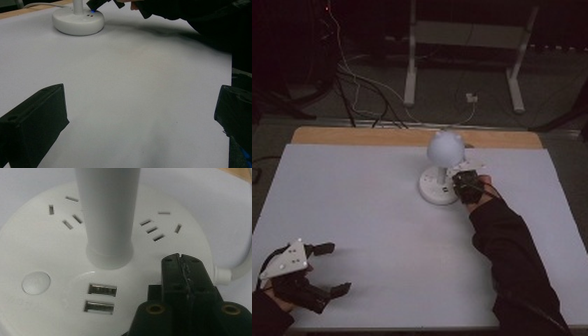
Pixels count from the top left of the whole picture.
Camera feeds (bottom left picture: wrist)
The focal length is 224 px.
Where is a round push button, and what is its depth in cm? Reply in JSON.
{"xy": [36, 282], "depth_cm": 10.3}
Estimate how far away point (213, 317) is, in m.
0.071
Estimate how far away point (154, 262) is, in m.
0.118
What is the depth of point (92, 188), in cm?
7.4
